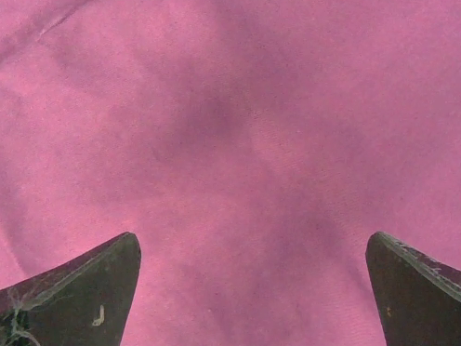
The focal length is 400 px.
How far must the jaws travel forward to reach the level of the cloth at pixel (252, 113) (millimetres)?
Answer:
117 mm
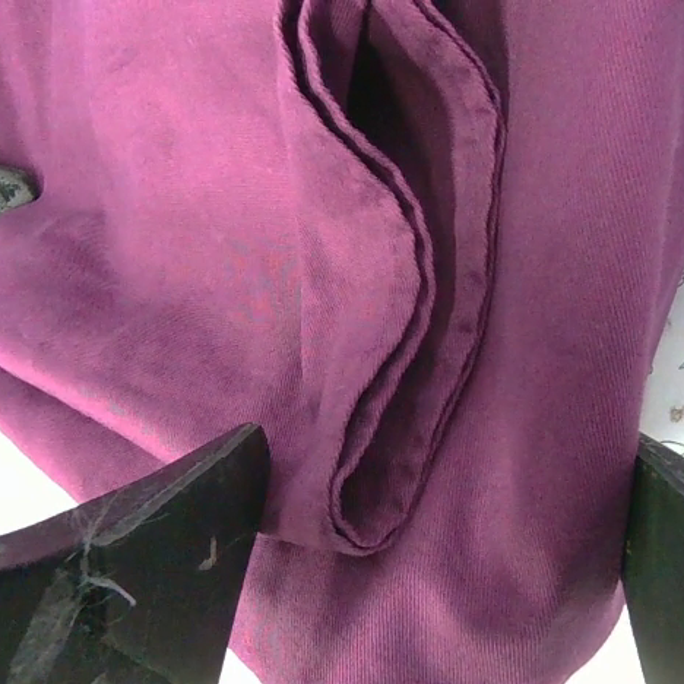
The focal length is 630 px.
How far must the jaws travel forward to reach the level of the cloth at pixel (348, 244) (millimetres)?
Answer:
27 mm
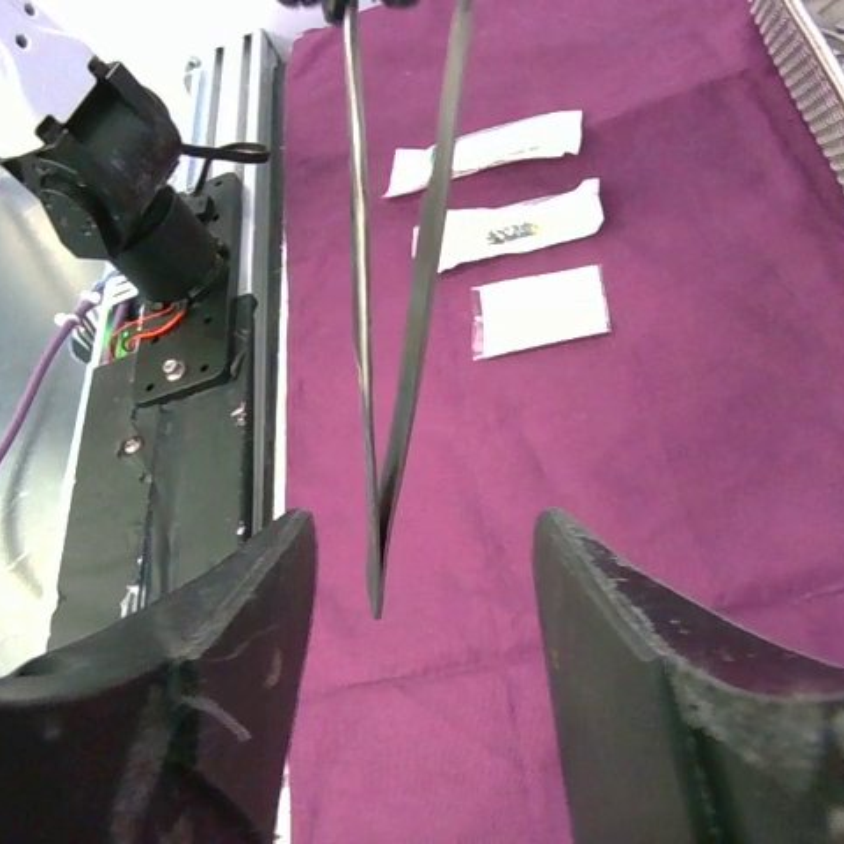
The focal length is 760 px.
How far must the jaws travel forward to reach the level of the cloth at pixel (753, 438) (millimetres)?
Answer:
128 mm
